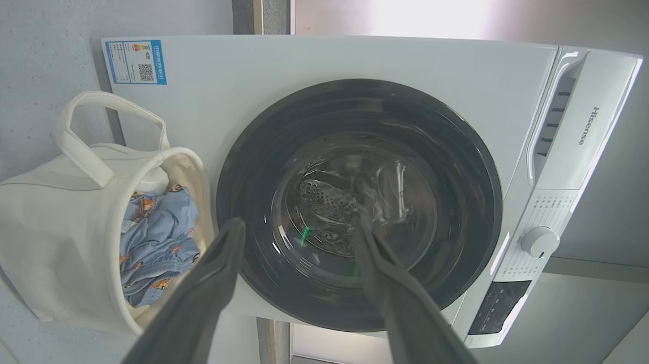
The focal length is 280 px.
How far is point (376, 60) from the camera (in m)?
0.416
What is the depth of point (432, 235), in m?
0.529
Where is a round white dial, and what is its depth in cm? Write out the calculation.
Pixel: (538, 242)
Edges: (529, 255), (549, 229)
Span in the image = √((549 − 529)² + (255 − 229)²) = 33 px
Real span ≈ 5.5 cm
Depth = focal length × real span / span in the image = 280 × 5.5 / 33 = 46.7 cm
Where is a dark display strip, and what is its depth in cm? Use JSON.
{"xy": [498, 307], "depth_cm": 56.4}
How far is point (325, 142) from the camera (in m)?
0.474
